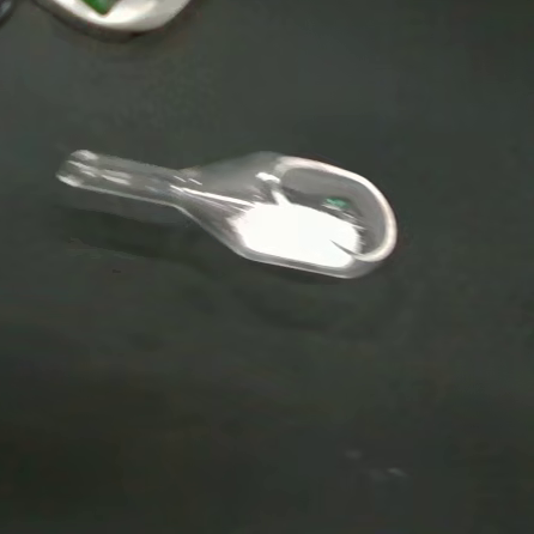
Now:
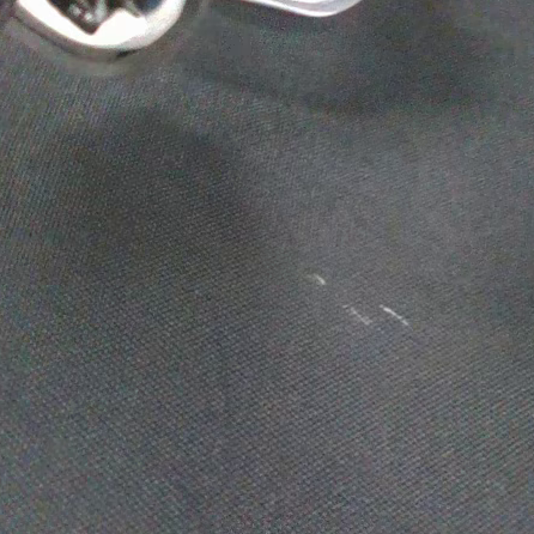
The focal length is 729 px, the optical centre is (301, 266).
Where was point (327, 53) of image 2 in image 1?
[349, 298]
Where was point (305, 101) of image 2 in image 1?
[339, 333]
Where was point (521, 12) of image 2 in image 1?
[467, 254]
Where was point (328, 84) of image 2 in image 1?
[352, 320]
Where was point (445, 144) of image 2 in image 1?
[425, 354]
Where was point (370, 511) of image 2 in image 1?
out of view
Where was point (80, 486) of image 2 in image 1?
out of view
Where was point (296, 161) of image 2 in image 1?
[337, 375]
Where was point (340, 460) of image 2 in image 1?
out of view
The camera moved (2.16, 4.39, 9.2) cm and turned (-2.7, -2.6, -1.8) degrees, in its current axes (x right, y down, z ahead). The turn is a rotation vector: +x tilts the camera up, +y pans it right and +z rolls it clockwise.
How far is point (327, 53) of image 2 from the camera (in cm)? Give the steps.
Same point in image 1: (349, 298)
Lens distortion: small
Corrected for the turn = (349, 298) rotated by (2.7, 2.6, 1.8) degrees = (382, 266)
Disparity in y = 266 - 53 = 213 px
Pixels from centre = 266 - 266 = 0 px
Depth = (focal length × move down - pixels from centre × move ahead) / disparity = (729 × 4.39 - 0 × 9.2) / 213 = (3200.31 - 0) / 213 = 3200.31 / 213 = 15.0 cm
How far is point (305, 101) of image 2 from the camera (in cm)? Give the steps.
Same point in image 1: (339, 333)
Lens distortion: small
Corrected for the turn = (339, 333) rotated by (2.7, 2.6, 1.8) degrees = (371, 300)
Disparity in y = 300 - 101 = 199 px
Pixels from centre = 300 - 266 = 34 px
Depth = (focal length × move down - pixels from centre × move ahead) / disparity = (729 × 4.39 - 34 × 9.2) / 199 = (3200.31 - 312.8) / 199 = 2887.51 / 199 = 14.5 cm
